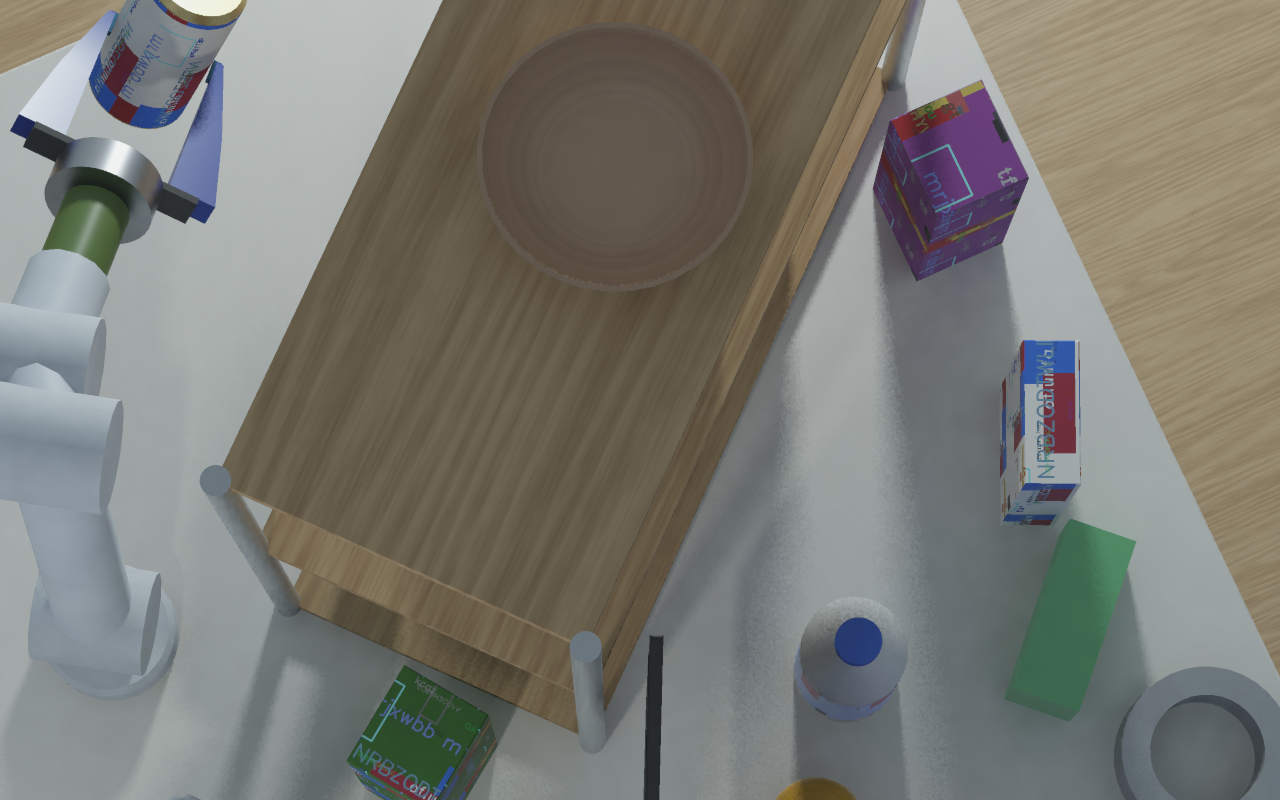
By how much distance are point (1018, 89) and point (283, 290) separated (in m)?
1.161

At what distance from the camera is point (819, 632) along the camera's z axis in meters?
2.834

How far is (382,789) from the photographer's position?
9.279 feet

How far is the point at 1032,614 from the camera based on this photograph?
9.748 feet

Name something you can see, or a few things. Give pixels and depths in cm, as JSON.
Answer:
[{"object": "bottle", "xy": [850, 659], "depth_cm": 279.3}]

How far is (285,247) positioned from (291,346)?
1.871ft

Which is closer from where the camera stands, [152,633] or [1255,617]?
[152,633]

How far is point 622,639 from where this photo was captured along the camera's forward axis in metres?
2.954

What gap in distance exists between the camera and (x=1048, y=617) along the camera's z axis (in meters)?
2.902

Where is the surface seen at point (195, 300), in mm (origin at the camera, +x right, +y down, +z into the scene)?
(-303, -68, 3007)

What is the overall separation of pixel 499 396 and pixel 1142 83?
5.441 ft

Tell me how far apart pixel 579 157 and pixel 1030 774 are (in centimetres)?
68.9

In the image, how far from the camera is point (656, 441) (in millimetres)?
2442

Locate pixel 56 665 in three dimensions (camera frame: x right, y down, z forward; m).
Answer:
(-0.388, 0.176, 2.930)

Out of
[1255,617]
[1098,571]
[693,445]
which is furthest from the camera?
[1255,617]

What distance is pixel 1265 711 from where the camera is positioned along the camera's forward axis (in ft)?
9.558

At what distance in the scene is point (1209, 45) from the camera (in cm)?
399.7

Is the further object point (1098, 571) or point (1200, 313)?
point (1200, 313)
